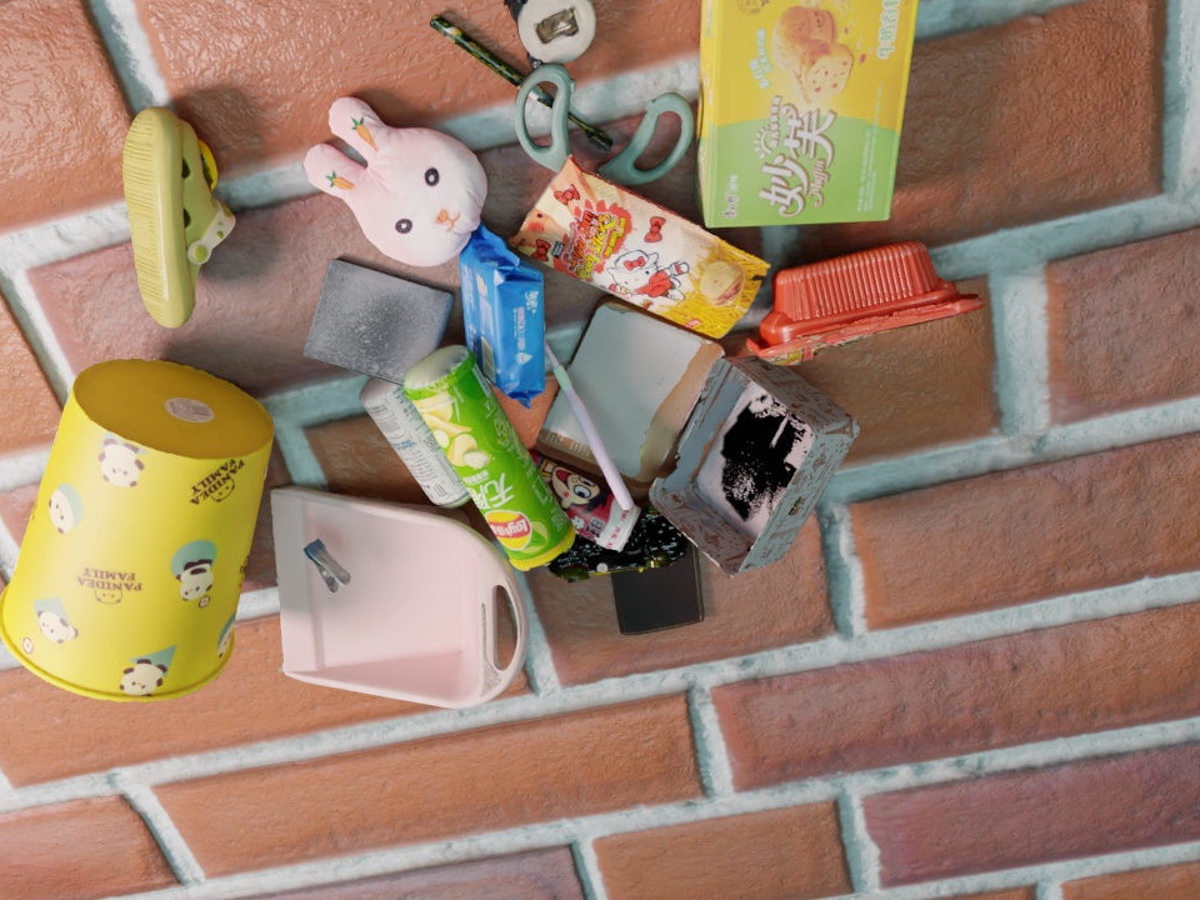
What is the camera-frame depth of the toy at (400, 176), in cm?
99.4
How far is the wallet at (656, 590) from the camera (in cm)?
123.6
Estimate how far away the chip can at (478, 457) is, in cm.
105.6
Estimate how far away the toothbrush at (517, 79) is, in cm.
96.3
